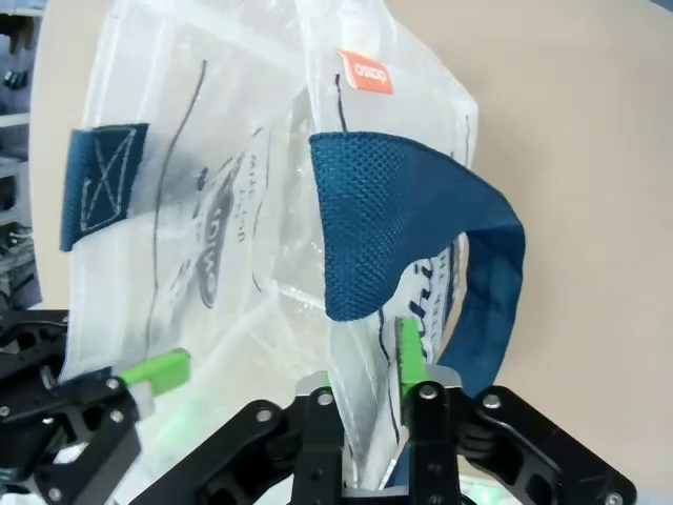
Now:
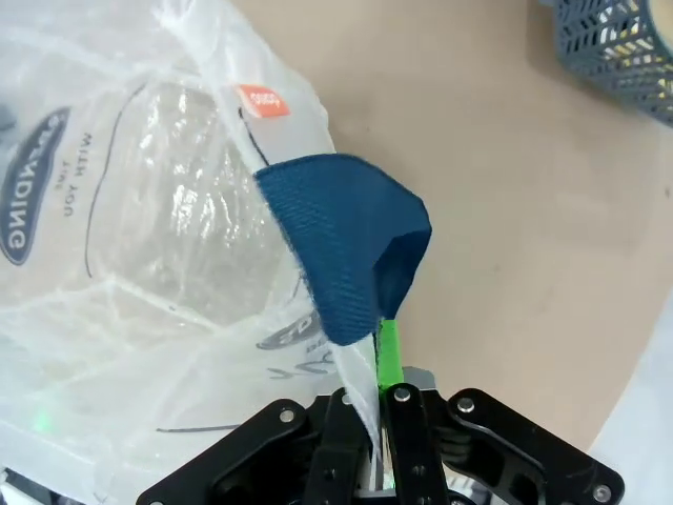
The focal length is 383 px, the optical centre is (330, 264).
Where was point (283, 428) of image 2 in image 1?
on the gripper
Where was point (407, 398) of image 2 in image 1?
on the gripper
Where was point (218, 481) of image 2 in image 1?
on the gripper
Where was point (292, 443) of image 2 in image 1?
on the gripper
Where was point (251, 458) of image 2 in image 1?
on the gripper
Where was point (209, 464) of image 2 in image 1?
on the gripper
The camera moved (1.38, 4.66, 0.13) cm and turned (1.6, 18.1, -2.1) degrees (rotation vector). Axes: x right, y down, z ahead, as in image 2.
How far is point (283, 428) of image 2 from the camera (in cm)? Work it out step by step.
In image 1: it moves with the camera, so can't triangulate
Estimated depth ≈ 8.7 cm
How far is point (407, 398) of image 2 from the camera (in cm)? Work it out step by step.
In image 1: it moves with the camera, so can't triangulate
Estimated depth ≈ 9.2 cm
